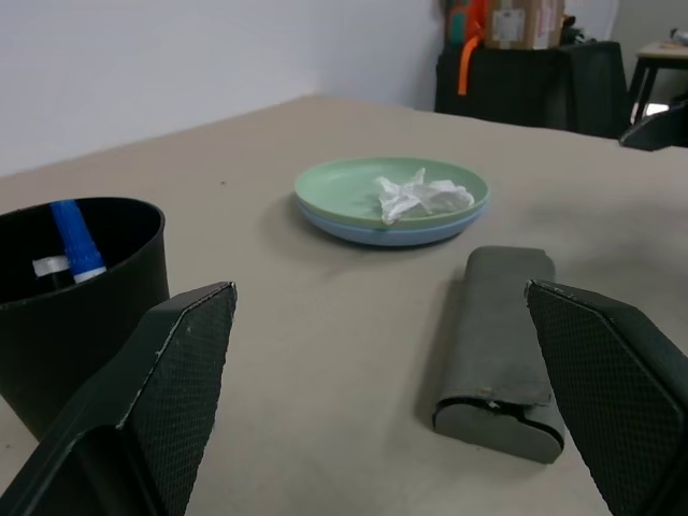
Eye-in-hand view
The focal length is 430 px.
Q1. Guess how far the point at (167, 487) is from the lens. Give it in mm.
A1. Estimated at 64 mm.

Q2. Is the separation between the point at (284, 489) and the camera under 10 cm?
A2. No

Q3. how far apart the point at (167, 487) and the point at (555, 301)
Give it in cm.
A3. Just about 8.1 cm.

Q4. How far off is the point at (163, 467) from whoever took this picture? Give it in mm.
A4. Approximately 63 mm.

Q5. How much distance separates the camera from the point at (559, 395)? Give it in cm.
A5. Somewhere near 8.7 cm.

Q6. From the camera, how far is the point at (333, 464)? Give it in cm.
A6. Depth: 19.6 cm.

